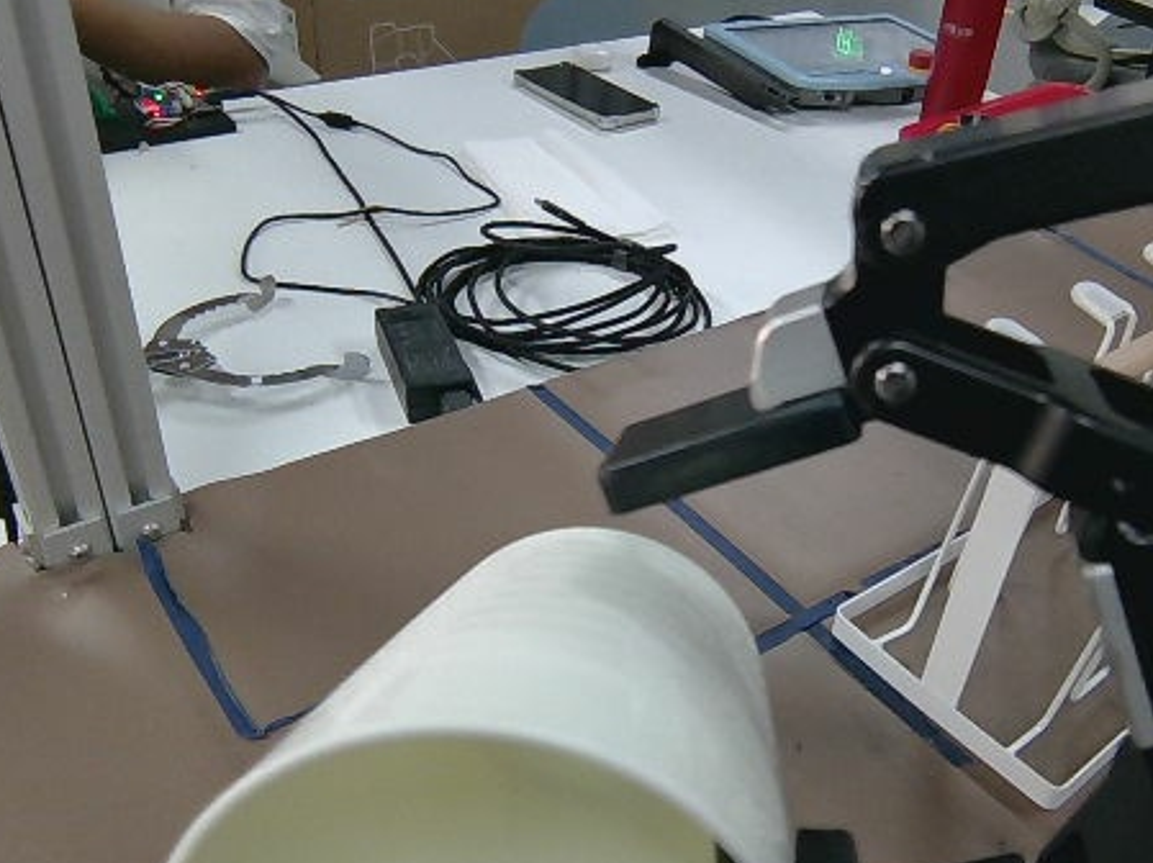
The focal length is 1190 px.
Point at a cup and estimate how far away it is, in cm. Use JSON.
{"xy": [489, 828], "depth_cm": 18.7}
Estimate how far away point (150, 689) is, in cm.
50.2
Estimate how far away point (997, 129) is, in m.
0.165
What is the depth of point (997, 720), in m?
0.541
